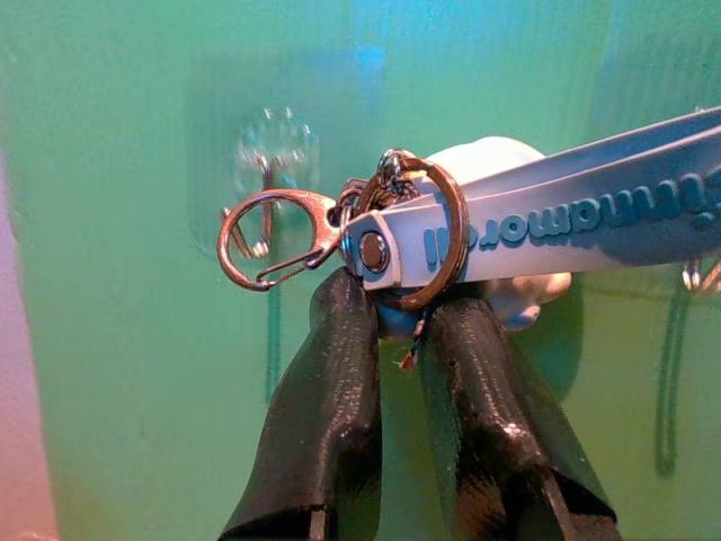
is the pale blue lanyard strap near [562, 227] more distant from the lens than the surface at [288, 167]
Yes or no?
no
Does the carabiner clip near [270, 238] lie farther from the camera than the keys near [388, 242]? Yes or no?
yes
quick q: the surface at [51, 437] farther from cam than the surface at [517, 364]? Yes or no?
yes
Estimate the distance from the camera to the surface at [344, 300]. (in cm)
8.4
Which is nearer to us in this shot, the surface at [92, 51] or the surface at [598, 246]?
surface at [598, 246]
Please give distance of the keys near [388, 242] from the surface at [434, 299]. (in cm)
1.4
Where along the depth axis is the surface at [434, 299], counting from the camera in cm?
8.7
